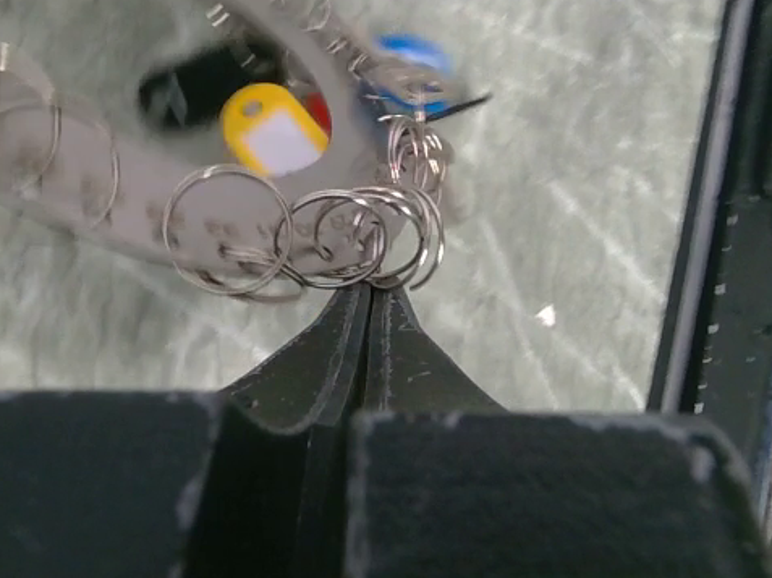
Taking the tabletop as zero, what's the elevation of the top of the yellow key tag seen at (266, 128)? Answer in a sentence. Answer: The top of the yellow key tag seen at (266, 128) is 3.8 cm above the tabletop.
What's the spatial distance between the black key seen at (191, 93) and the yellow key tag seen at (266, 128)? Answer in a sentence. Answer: The distance from the black key seen at (191, 93) to the yellow key tag seen at (266, 128) is 3.7 cm.
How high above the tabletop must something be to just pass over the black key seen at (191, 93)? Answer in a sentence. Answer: The top of the black key seen at (191, 93) is 3.2 cm above the tabletop.
